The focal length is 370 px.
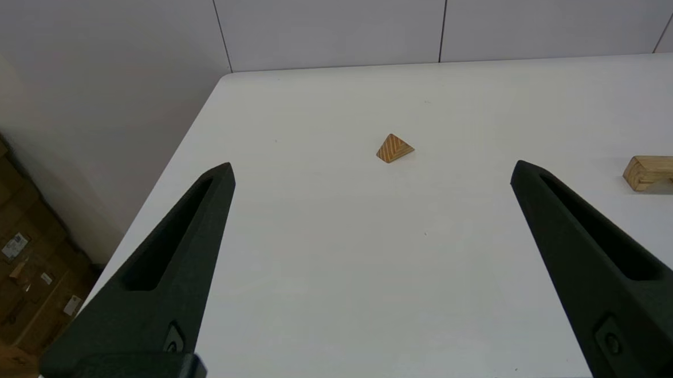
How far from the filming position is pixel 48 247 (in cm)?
105.1

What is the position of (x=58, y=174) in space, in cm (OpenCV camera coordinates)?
(-69.9, -3.8, 95.2)

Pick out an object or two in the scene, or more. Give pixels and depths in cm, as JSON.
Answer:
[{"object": "arched block", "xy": [664, 172], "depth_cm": 37.5}, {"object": "wedge", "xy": [394, 148], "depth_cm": 46.8}]

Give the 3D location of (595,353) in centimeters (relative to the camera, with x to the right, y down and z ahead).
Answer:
(5.8, 3.7, 7.9)

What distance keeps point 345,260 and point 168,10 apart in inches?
22.28

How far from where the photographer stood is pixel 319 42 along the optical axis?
2.218 ft

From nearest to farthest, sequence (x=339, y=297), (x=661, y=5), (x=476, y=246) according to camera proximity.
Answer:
1. (x=339, y=297)
2. (x=476, y=246)
3. (x=661, y=5)

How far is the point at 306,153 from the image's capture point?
0.492 metres

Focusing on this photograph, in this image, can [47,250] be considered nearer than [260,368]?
No

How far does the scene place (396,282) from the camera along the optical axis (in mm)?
332

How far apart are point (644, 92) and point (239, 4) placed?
68.1 cm

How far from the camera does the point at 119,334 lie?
0.205 ft

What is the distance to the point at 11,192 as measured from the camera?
935 millimetres

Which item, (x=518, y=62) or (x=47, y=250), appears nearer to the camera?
(x=518, y=62)

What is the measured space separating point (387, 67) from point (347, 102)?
0.147 m

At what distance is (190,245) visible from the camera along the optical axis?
8.2 centimetres

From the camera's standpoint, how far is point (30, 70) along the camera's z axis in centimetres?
73.7

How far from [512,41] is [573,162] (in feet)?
1.072
